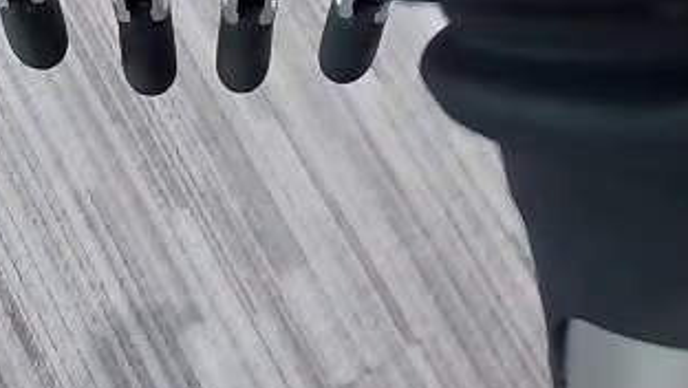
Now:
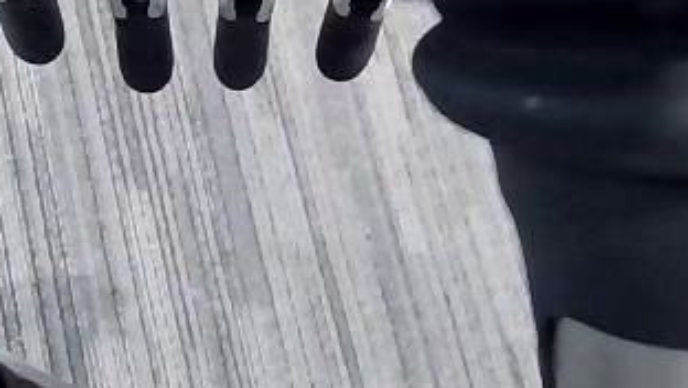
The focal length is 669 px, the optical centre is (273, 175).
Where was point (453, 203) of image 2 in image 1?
[436, 138]
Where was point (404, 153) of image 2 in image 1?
[385, 109]
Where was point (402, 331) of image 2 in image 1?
[417, 253]
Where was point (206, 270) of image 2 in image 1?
[249, 253]
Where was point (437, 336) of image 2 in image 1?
[448, 249]
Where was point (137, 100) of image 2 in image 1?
[159, 141]
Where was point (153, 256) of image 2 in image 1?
[206, 255]
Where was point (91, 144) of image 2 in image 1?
[136, 186]
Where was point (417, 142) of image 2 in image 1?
[393, 97]
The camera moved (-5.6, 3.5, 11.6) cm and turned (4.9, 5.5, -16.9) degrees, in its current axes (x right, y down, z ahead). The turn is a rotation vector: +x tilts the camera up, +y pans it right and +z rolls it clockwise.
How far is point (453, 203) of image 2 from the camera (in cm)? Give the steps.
Same point in image 1: (436, 138)
Lens distortion: small
Corrected for the turn = (436, 138) rotated by (-4.9, -5.5, 16.9) degrees = (366, 233)
Parallax in x = 366 - 453 = -87 px
Pixels from centre = 366 - 273 = 93 px
Depth = (focal length · move right - pixels from centre · move ahead) / parallax = (669 · (-5.6) - 93 · 11.6) / (-87) = (-3746.4 - 1078.8) / (-87) = -4825.2 / (-87) = 55.5 cm
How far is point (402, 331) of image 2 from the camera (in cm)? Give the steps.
Same point in image 1: (417, 253)
Lens distortion: small
Corrected for the turn = (417, 253) rotated by (-4.9, -5.5, 16.9) degrees = (316, 339)
Parallax in x = 316 - 402 = -86 px
Pixels from centre = 316 - 273 = 43 px
Depth = (focal length · move right - pixels from centre · move ahead) / parallax = (669 · (-5.6) - 43 · 11.6) / (-86) = (-3746.4 - 498.8) / (-86) = -4245.2 / (-86) = 49.4 cm
